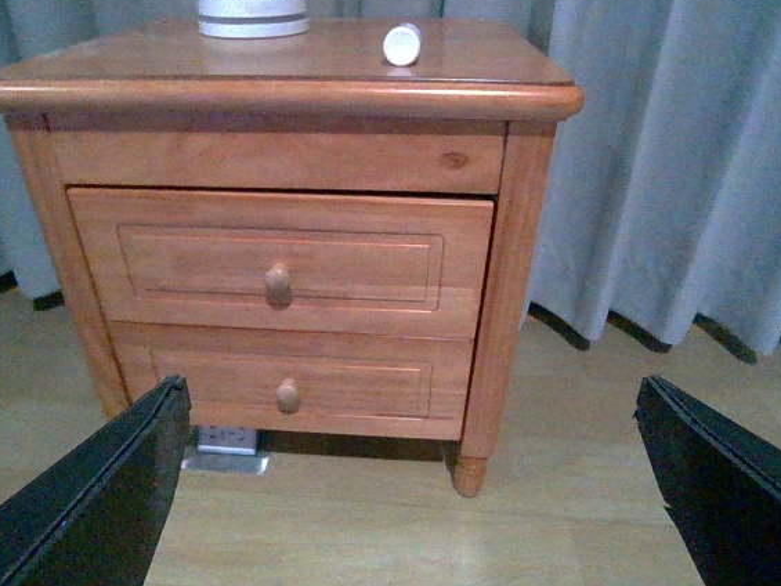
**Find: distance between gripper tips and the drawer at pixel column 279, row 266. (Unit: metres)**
0.427

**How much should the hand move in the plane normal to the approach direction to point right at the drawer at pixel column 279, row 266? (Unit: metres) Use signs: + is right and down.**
[-0.089, 0.183]

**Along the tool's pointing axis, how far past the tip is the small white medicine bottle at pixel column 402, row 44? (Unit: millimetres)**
420

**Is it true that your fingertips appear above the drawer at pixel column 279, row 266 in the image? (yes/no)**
No

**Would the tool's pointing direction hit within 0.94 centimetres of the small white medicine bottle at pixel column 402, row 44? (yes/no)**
No

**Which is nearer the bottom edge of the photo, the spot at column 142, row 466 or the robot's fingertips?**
The spot at column 142, row 466

